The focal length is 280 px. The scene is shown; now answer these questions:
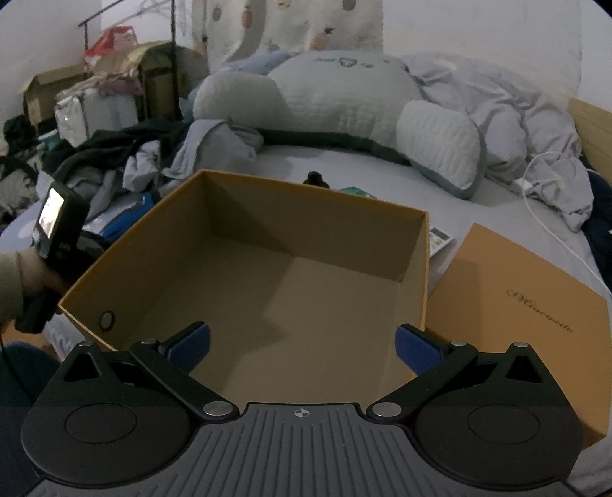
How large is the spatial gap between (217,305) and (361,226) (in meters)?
0.19

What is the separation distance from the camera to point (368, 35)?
1017 mm

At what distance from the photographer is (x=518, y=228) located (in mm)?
487

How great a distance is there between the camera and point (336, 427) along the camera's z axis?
0.05 metres

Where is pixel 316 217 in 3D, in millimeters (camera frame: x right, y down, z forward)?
(16, -47, 336)

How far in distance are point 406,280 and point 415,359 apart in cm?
22.6

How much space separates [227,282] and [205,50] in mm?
1592

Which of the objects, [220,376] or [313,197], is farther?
[313,197]

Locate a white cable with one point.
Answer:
(550,232)

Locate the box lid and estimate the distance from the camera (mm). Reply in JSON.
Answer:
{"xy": [528, 317], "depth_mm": 252}

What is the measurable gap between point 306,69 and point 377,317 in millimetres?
668

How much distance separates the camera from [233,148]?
53.7 centimetres

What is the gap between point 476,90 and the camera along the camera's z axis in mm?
701

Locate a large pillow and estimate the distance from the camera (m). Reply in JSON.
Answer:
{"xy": [344, 103], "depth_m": 0.628}

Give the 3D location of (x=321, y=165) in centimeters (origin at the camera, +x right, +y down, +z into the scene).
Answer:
(4.4, -22.0, 66.4)

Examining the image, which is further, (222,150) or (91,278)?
(222,150)

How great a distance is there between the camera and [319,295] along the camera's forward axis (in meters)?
0.34

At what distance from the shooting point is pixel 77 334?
283 mm

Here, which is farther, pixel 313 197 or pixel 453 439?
pixel 313 197

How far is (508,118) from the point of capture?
0.64 meters
